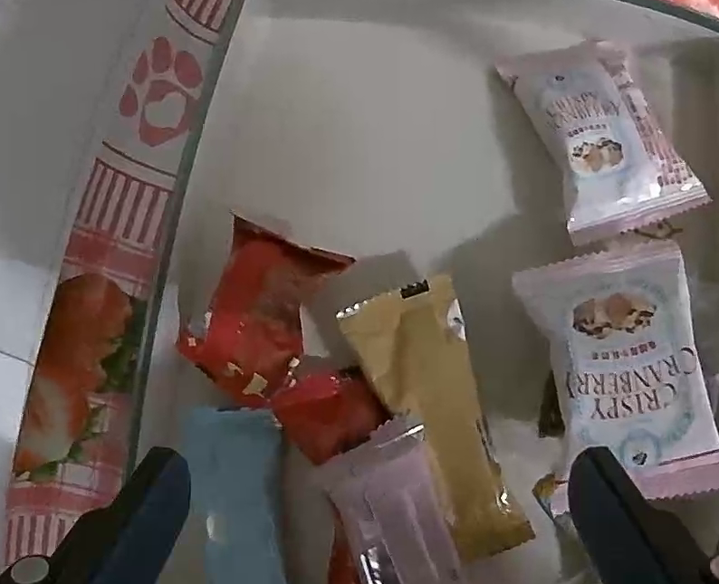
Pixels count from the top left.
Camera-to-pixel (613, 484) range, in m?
0.097
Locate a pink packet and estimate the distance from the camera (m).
(406, 559), 0.158 metres
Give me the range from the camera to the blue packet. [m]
0.182
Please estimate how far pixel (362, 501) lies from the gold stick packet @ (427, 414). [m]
0.035
